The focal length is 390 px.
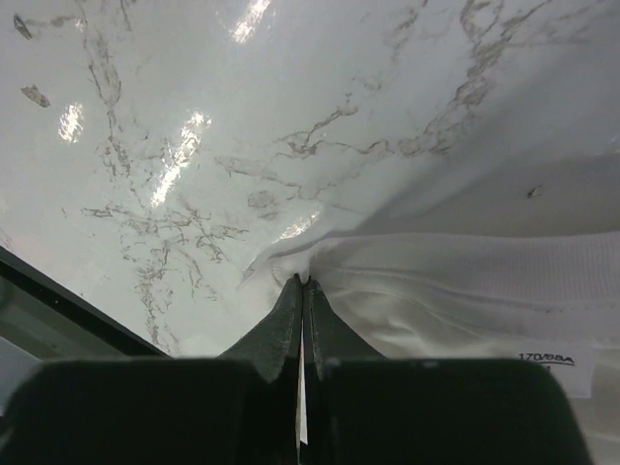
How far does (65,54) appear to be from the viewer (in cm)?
12.4

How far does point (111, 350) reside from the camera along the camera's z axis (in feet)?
0.928

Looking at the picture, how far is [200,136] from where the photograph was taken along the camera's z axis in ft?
0.420

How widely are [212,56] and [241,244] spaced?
7.3 centimetres

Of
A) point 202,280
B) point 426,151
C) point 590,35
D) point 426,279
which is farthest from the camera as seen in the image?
point 202,280

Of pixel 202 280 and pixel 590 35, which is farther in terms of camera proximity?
pixel 202 280

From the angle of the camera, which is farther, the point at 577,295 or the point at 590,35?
the point at 577,295

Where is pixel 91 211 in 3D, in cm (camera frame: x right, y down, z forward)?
(-10.1, -1.0, 17.7)

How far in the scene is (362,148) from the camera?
4.39 inches

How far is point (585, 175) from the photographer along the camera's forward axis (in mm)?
96

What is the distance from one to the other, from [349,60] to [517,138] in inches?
1.82

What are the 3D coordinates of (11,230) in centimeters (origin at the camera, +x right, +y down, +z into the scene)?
(-16.9, -0.1, 21.5)

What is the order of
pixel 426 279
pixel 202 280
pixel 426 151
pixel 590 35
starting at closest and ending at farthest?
pixel 590 35
pixel 426 151
pixel 426 279
pixel 202 280

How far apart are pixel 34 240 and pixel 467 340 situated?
0.743 feet

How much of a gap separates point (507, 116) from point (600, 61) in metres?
0.020

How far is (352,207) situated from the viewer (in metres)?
0.127

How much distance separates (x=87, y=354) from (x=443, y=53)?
12.81 inches

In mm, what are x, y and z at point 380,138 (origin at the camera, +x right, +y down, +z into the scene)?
(20, -26, 108)

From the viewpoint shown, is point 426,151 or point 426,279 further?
point 426,279

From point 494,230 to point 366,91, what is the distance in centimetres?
5.6

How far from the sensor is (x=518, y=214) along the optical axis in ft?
0.358

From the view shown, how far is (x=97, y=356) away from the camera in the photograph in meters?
0.296

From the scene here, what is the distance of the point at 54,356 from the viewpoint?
32.3 cm
